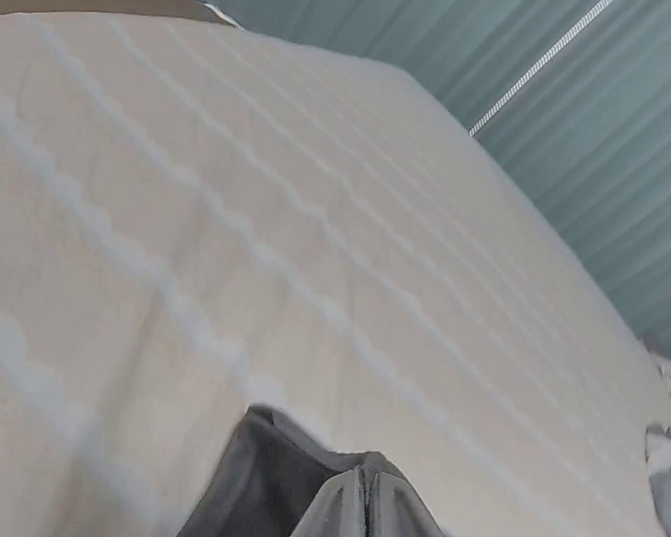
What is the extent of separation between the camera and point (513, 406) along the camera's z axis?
0.311m

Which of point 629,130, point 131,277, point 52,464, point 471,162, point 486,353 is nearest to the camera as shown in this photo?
point 52,464

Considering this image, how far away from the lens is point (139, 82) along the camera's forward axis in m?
0.277

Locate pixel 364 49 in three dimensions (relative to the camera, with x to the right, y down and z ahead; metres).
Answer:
(0.112, -0.969, 1.474)

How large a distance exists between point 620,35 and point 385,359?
1.601 metres

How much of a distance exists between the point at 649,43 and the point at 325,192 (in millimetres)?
1557

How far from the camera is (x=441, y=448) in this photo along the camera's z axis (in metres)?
0.228

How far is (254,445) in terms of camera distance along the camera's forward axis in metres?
0.154

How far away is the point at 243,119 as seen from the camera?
335mm

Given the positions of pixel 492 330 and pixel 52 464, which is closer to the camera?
pixel 52 464

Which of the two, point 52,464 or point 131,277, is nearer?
point 52,464

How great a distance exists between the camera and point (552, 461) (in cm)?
29.5

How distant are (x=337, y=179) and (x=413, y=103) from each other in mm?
661

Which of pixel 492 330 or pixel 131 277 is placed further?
pixel 492 330

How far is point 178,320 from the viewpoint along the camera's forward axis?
0.178 m

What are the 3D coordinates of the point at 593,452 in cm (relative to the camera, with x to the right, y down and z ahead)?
(32.8, 23.3, 35.9)

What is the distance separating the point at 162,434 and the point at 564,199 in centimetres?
166.5

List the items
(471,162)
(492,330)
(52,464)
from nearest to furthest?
(52,464), (492,330), (471,162)

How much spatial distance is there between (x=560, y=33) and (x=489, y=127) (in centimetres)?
48.4

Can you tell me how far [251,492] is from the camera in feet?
0.454

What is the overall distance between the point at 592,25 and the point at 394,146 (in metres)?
1.246

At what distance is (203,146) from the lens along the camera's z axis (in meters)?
0.276

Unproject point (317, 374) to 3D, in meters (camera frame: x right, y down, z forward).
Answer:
(-0.011, 0.062, 0.208)
